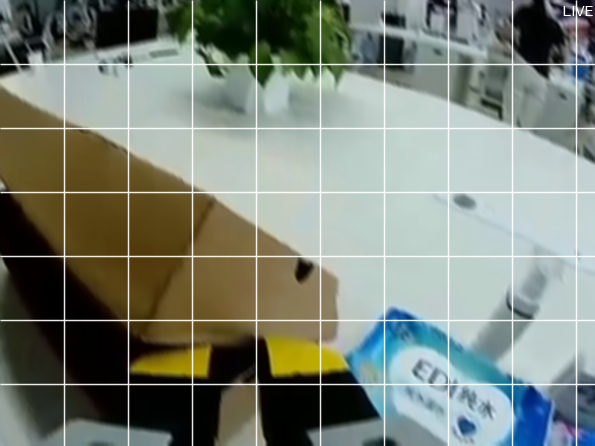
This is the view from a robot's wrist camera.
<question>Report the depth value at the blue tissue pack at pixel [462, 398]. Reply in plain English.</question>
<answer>From the lens, the blue tissue pack at pixel [462, 398] is about 207 mm away.</answer>
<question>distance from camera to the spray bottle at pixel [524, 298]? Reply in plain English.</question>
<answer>The distance from the camera to the spray bottle at pixel [524, 298] comes out to 217 mm.</answer>
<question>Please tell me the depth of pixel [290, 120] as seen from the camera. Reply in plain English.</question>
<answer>In this image, the depth of pixel [290, 120] is roughly 685 mm.</answer>
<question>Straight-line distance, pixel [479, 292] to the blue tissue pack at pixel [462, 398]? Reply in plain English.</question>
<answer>Between pixel [479, 292] and the blue tissue pack at pixel [462, 398], the distance is 170 mm.</answer>
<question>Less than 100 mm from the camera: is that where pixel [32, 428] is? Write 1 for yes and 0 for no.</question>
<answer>0</answer>
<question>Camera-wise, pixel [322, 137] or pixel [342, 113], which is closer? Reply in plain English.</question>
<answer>Of the two, pixel [322, 137] and pixel [342, 113], the one nearest the camera is pixel [322, 137].</answer>
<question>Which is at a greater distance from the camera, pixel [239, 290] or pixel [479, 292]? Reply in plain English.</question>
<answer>Between pixel [239, 290] and pixel [479, 292], the object deeper in the scene is pixel [479, 292].</answer>
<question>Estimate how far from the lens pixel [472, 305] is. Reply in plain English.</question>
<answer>Pixel [472, 305] lies at roughly 333 mm from the camera.</answer>
